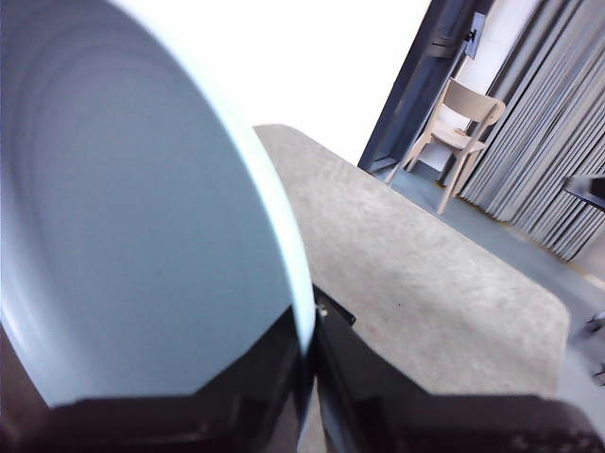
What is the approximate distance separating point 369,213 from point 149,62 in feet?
2.466

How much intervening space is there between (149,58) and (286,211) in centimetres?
7.0

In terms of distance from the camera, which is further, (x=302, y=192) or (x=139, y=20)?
(x=302, y=192)

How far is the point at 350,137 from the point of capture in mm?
1504

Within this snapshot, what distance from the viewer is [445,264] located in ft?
2.664

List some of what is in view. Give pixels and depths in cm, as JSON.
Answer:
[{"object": "round blue plastic plate", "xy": [143, 246], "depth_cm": 16.7}]

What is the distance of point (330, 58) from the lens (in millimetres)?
1115

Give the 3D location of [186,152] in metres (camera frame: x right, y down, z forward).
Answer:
(-0.040, -0.024, 0.139)

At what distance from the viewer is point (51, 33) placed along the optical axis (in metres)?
0.145

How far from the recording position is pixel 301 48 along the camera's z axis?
0.994 meters

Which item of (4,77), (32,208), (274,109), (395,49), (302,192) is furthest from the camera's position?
(395,49)

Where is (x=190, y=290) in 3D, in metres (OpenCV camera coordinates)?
(-0.045, 0.024, 0.161)

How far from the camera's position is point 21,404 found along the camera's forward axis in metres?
0.355

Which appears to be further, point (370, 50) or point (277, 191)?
point (370, 50)

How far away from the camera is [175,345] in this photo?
174 mm

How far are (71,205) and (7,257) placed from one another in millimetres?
57

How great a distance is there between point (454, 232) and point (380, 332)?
0.444m

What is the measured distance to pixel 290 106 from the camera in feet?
3.586
